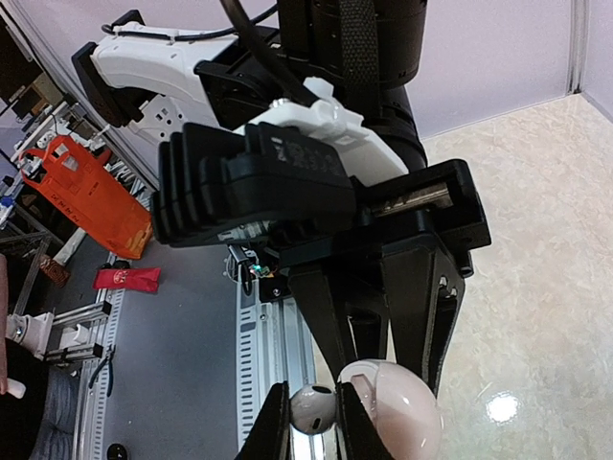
Along the viewing direction, how far away is the spot at <525, 28>?
18.6 inches

Along the viewing direction, how far away is the spot at <216, 264>?
24.7 inches

Along the viewing direction, how far away is the spot at <109, 185>?
26.1 inches

Along the viewing direction, how far away is the spot at <296, 398>?
3.4 inches

Along the viewing direction, how far away is the spot at <319, 308>?
5.1 inches

Along the viewing direction, how far away is the spot at <235, 348>?
19.7 inches

What distance separates the spot at <216, 264> from the spot at <296, 398>?
22.4 inches

